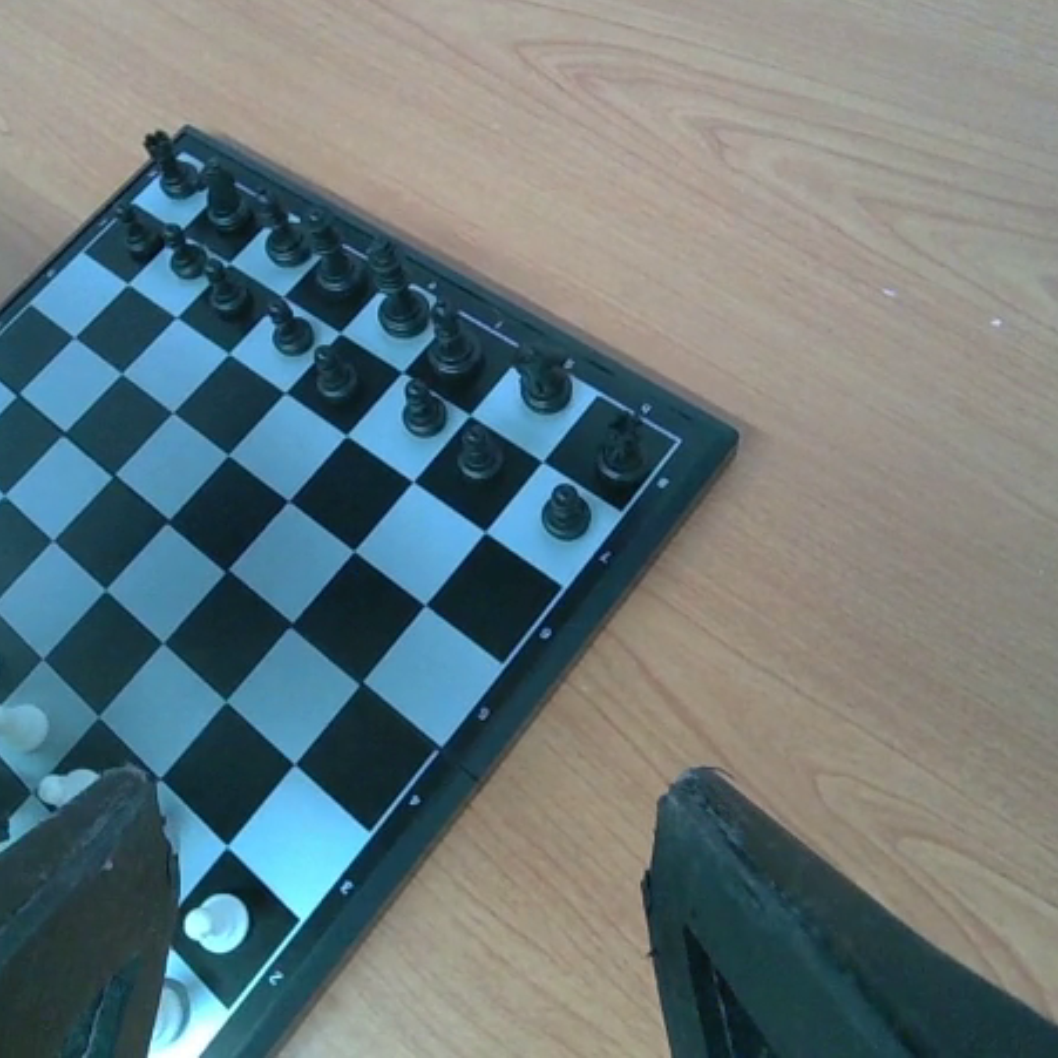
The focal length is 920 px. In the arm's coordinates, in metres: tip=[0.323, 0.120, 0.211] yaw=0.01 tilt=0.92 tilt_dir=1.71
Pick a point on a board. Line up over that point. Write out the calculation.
Board: at (252, 589)
Spot straight below the gripper: (525, 900)
Error right in the image ~ -0.087 m
Error up in the image ~ 0.096 m
Image right, in the arm's axes = (cos(yaw), sin(yaw)) = (cos(0.01), sin(0.01)) = (1.000, 0.010)
Image up, in the arm's axes = (-sin(yaw), cos(yaw)) = (-0.010, 1.000)
Move = error right * image right + error up * image up = -0.087 * (1.000, 0.010) + 0.096 * (-0.010, 1.000) = (-0.088, 0.095) m
Target = tip + move = (0.323, 0.120) + (-0.088, 0.095) = (0.235, 0.215) m
Length of the move = sqrt((-0.088)**2 + 0.095**2) = 0.129 m
Lined up before moving (within 0.02 m)? 0.129 >= 0.02, so no
